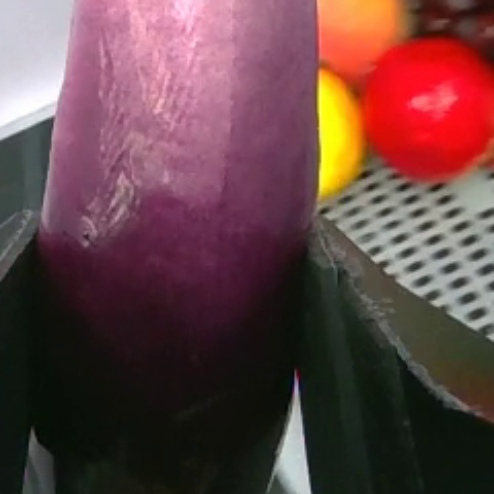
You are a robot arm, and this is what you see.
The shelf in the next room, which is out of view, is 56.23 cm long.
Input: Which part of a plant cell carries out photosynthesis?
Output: The chloroplast
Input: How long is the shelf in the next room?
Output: 56.23 cm
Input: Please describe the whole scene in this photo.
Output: A large, shiny purple item that looks like an eggplant fills much of the view, sitting between the dark fingers of a gripper. Behind it on the right are blurry, rounded red, yellow and orange items that look like fruit, along with a pale surface with rows of dark holes or spots. The top left corner is plain and whitish.
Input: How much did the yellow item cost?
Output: The photo doesn't show its price, so I can't tell.
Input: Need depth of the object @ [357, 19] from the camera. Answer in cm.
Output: approximately 44.3 centimeters
